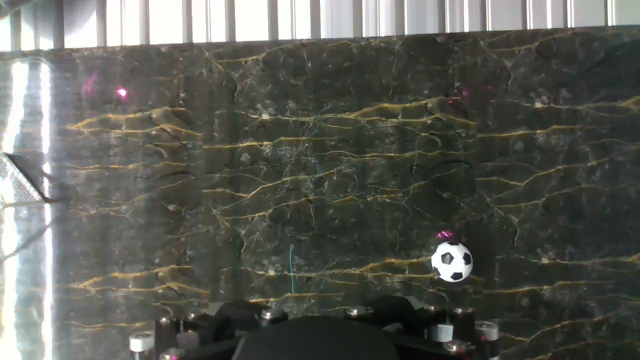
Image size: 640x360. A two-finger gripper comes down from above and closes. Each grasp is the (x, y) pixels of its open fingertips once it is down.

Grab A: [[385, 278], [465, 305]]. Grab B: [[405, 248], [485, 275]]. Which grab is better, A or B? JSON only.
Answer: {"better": "B", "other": "misses"}

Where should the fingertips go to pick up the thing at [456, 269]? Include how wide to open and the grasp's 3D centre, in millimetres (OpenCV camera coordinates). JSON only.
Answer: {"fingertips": [[431, 284], [463, 232]], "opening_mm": 57, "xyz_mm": [115, 76, 420]}

